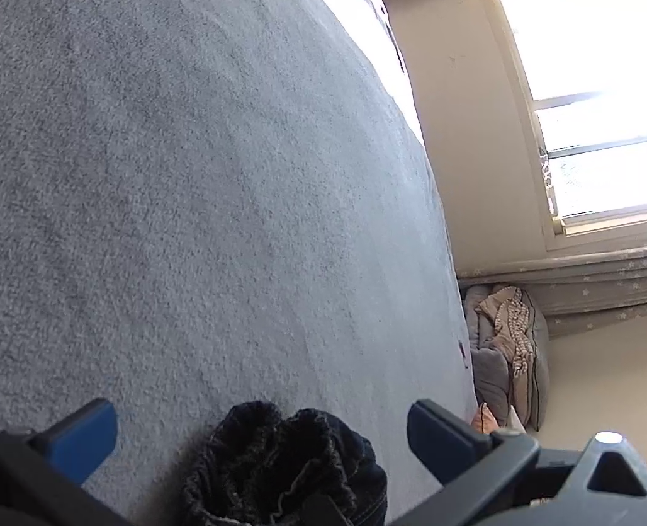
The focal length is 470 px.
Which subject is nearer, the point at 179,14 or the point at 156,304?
the point at 156,304

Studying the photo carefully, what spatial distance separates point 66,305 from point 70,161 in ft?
0.218

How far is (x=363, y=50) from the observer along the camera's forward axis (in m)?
0.871

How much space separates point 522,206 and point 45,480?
255.2cm

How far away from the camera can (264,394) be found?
11.97 inches

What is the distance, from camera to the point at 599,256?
7.028ft

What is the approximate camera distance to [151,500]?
0.190 meters

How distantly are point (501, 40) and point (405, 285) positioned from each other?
6.368ft

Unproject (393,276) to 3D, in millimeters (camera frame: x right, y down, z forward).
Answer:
(106, 20, 708)

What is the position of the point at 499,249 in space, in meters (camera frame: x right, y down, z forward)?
(0.951, -0.083, 2.420)

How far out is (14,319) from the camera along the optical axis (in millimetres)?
148

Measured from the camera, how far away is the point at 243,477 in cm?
20.7

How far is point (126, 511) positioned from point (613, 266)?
2.555 m

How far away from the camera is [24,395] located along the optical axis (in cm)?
14.4

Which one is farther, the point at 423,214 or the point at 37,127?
the point at 423,214

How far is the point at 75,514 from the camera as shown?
0.060 m

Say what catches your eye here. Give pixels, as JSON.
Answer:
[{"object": "bright window", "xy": [624, 94]}]

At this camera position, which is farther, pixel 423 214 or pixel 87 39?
pixel 423 214
